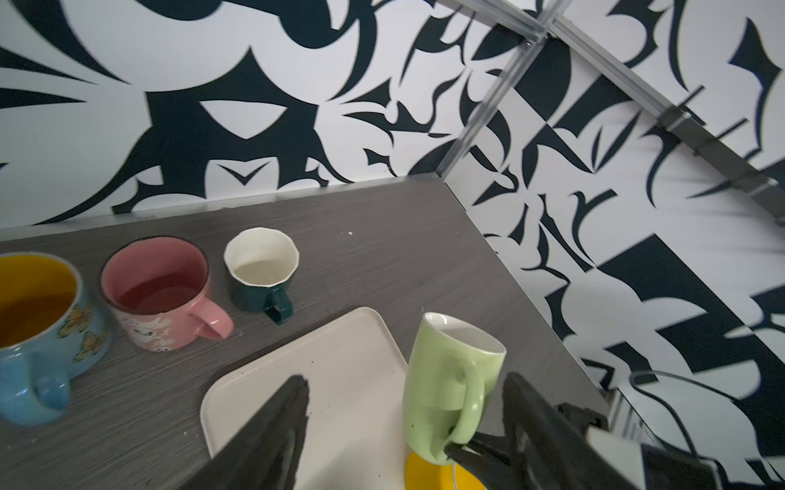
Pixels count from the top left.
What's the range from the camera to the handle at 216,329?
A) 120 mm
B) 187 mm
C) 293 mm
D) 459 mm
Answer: C)
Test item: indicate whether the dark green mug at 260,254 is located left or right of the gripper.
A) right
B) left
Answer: B)
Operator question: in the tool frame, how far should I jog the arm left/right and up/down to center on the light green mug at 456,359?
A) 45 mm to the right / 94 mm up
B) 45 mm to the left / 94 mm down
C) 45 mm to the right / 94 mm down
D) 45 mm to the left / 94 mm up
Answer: C)
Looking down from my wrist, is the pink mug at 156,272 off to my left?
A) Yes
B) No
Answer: A)
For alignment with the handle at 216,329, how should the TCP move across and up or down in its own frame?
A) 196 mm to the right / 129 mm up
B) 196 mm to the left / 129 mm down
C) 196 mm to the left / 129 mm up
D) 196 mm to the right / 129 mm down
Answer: B)
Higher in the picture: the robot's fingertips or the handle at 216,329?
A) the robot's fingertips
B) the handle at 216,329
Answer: B)
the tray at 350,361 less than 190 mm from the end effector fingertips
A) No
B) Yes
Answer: A)
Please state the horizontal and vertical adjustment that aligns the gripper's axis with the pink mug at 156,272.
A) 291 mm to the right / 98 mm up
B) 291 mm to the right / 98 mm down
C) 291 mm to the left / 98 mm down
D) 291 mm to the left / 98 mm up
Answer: C)
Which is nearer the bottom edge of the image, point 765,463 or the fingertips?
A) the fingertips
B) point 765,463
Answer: B)
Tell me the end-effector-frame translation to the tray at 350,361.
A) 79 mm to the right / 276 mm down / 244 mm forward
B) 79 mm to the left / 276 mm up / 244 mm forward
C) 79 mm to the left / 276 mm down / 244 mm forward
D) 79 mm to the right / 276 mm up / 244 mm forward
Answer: C)
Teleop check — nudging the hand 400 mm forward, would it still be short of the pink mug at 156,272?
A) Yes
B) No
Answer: B)
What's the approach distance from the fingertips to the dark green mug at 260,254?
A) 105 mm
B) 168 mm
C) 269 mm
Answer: C)
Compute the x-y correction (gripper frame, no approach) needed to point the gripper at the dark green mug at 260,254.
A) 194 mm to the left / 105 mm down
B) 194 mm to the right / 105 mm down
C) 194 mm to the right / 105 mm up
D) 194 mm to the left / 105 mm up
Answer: A)
